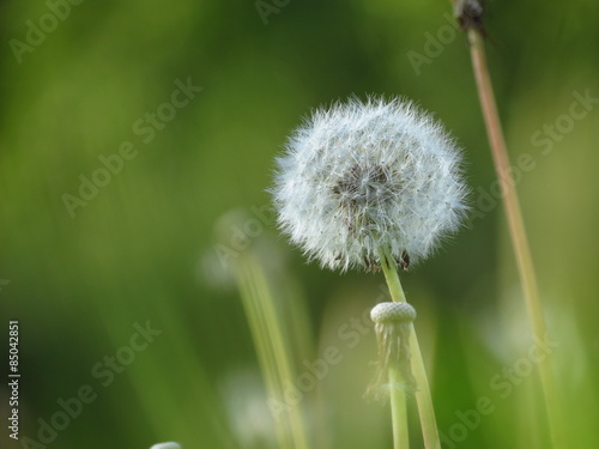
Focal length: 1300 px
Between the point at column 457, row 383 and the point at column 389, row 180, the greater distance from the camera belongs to the point at column 389, row 180.
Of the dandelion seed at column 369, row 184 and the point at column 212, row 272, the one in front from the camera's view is the dandelion seed at column 369, row 184.
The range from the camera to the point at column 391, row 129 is 303 millimeters.
